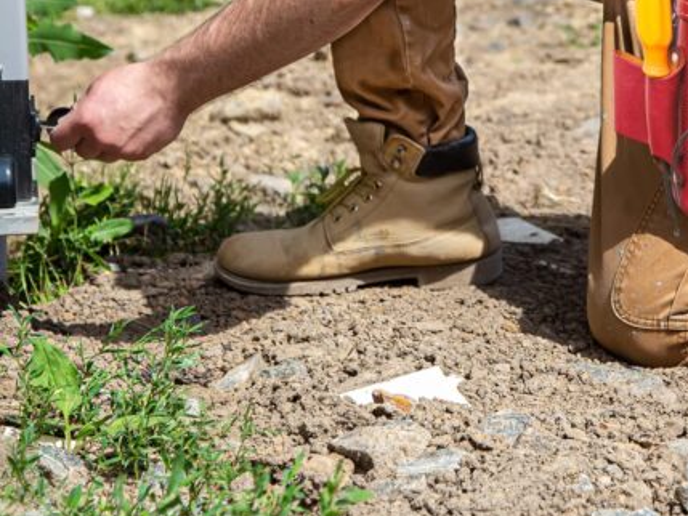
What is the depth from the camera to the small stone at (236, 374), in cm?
266.0
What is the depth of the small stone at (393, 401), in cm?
252.3
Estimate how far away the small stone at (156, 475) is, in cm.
226.2
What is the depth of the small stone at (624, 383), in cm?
267.0
